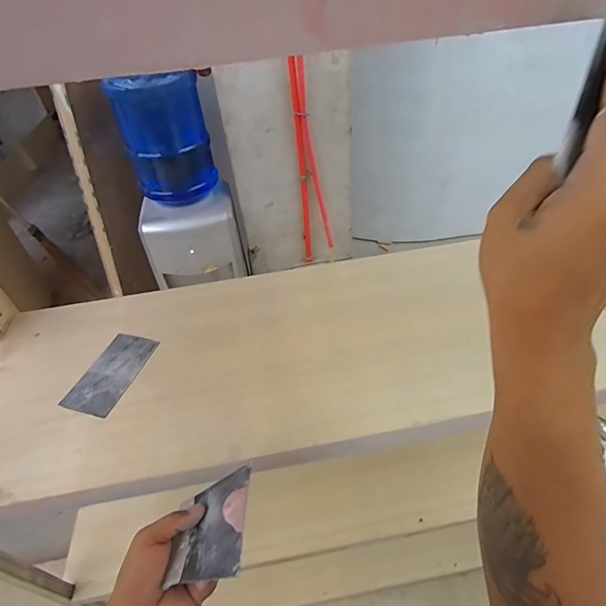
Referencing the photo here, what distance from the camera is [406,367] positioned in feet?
1.850

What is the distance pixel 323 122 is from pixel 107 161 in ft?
2.456

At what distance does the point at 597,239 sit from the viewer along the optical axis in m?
0.187

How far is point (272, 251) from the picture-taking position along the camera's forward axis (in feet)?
5.048

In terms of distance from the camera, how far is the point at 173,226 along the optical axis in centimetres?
128.7

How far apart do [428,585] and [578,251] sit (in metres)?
1.285

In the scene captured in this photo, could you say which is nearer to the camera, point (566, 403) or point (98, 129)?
point (566, 403)

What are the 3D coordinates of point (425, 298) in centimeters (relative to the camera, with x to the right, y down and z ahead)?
(20.1, -0.7, 64.8)

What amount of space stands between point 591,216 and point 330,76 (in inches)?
45.97

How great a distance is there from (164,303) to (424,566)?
3.507ft

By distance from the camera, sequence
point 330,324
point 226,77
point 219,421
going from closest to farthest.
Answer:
point 219,421, point 330,324, point 226,77

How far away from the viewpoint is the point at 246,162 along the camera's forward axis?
1292mm

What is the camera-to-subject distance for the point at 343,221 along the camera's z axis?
150.8 centimetres

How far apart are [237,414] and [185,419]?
2.73 inches

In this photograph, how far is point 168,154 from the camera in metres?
1.151

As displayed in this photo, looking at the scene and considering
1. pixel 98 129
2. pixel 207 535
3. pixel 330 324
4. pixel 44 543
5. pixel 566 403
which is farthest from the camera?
pixel 44 543

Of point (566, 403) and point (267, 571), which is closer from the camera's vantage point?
point (566, 403)

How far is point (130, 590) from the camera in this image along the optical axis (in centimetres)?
36.6

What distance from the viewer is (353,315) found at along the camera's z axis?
654mm

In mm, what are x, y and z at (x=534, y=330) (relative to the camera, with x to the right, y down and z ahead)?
(123, 15, 212)

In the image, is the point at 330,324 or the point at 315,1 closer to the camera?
the point at 315,1

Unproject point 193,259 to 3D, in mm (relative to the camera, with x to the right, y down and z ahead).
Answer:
(-368, -145, 1328)

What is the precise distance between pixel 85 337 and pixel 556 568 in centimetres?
66.1
